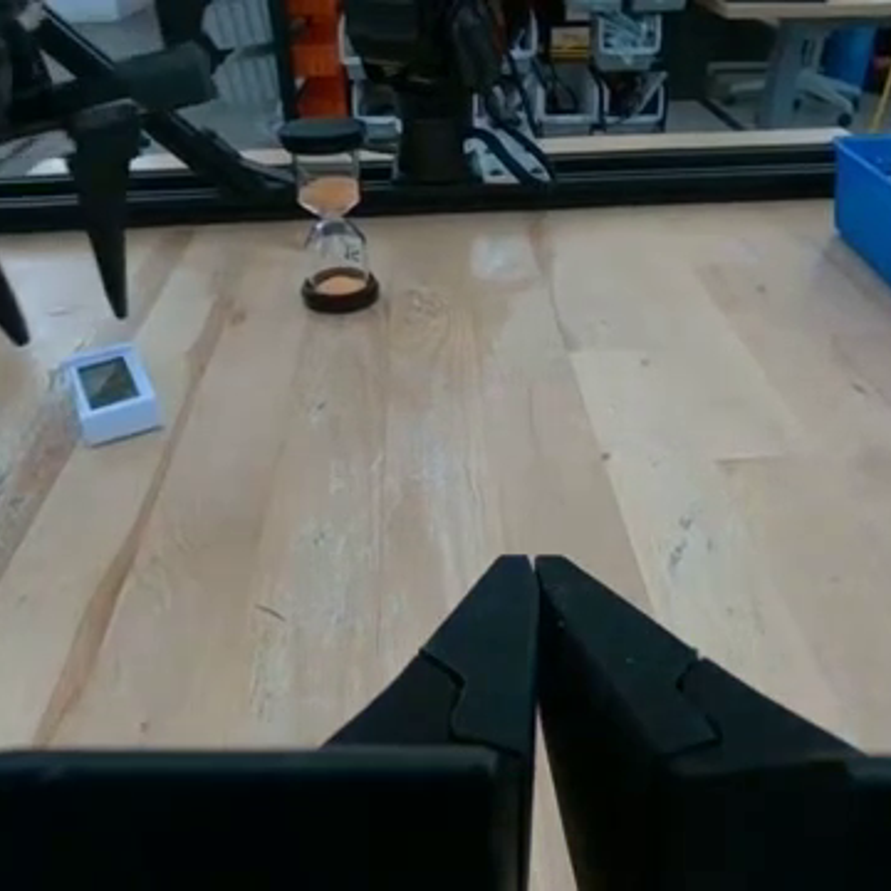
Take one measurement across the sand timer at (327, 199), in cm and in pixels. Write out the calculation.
Physical size ≈ 10.3 cm
Endpoints: (320, 120), (338, 312)
Size in the image = √((338 − 320)² + (312 − 120)²) = 193 px
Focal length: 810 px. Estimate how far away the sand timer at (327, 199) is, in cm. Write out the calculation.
Distance = focal length × physical size ÷ size in the image = 810 × 10.3 ÷ 193 = 43.2 cm
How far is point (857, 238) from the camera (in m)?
0.509
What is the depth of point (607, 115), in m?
2.172
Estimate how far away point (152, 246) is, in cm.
56.0
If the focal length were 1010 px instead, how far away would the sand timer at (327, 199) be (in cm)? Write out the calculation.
Distance = focal length × physical size ÷ size in the image = 1010 × 10.3 ÷ 193 = 53.9 cm
